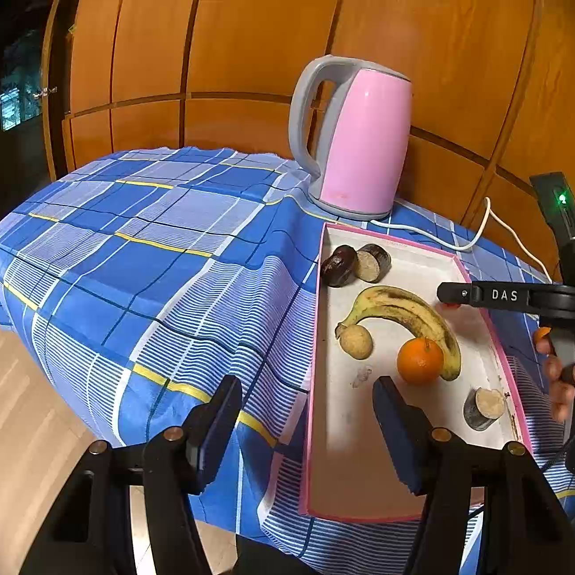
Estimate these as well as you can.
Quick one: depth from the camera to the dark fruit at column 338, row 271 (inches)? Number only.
10.0
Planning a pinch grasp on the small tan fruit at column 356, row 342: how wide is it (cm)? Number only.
2.7
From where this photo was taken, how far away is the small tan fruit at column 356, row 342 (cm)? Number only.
20.8
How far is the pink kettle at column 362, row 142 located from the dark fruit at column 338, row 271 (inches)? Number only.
8.1
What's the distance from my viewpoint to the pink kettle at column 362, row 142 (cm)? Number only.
31.4
